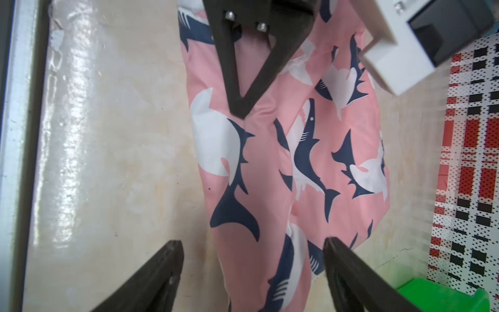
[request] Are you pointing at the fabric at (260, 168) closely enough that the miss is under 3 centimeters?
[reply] Yes
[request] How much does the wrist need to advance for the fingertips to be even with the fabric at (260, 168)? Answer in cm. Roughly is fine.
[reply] 6 centimeters
